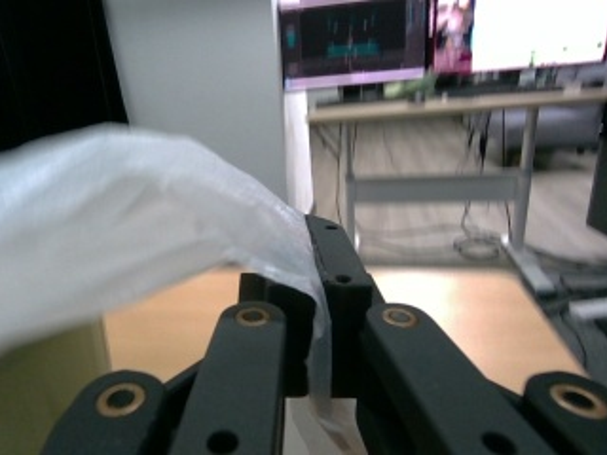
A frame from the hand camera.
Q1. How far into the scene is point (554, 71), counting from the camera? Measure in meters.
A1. 1.59 meters

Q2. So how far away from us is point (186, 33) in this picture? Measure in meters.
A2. 1.67 meters

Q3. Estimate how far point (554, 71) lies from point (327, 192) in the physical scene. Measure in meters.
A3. 1.63 meters

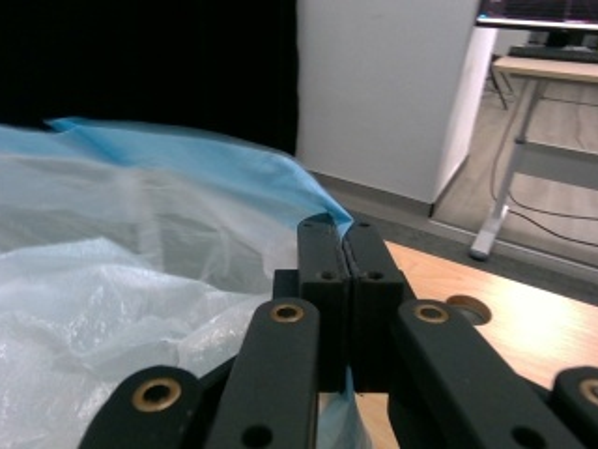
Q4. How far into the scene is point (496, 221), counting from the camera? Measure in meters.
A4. 1.77 meters

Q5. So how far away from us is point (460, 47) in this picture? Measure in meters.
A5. 1.52 meters

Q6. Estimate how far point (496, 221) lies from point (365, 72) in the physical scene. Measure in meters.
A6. 0.86 meters

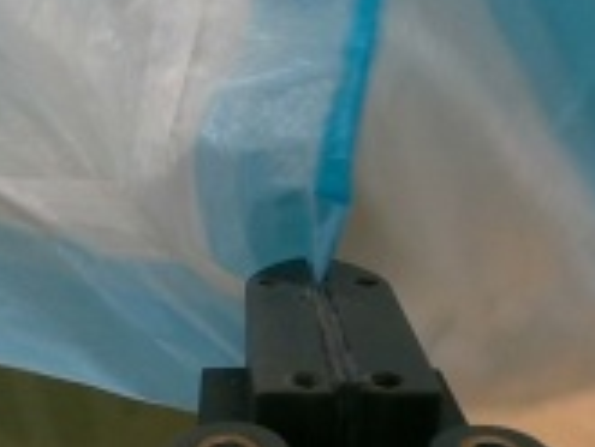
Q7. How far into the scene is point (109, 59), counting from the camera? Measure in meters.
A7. 0.13 meters

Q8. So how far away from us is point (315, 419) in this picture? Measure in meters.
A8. 0.08 meters

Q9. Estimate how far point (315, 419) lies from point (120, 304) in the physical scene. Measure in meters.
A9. 0.07 meters

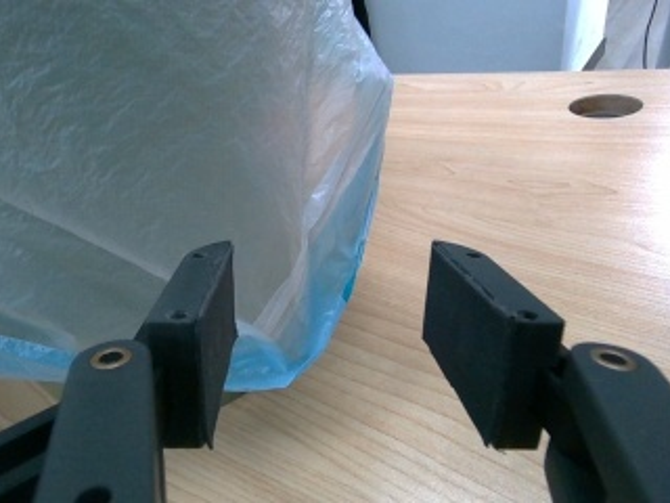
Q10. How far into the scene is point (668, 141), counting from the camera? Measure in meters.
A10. 0.32 meters

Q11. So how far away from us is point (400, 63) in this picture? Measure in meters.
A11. 1.89 meters

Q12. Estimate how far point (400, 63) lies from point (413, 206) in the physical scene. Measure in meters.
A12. 1.76 meters

